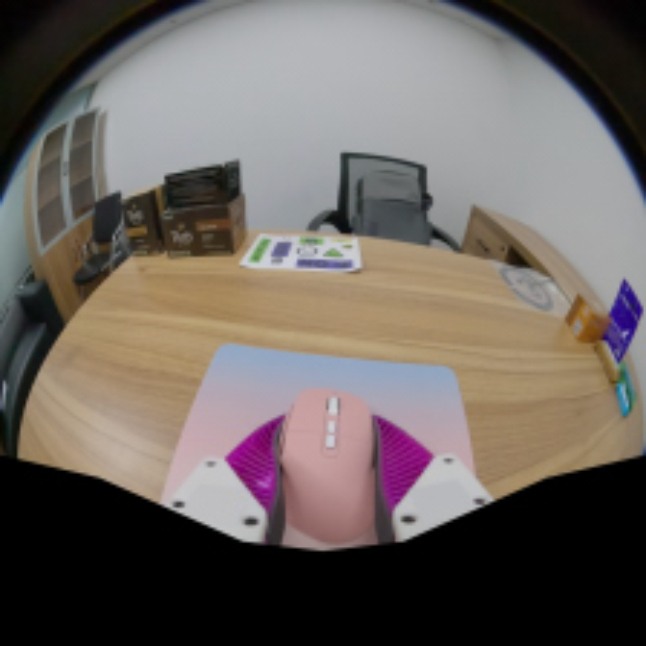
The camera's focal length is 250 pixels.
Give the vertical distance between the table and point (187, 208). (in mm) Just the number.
101
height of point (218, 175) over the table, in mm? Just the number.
154
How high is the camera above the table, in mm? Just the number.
203
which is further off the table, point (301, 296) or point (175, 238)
point (175, 238)
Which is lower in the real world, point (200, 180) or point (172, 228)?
point (172, 228)
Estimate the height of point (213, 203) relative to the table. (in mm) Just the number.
104
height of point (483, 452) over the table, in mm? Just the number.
0
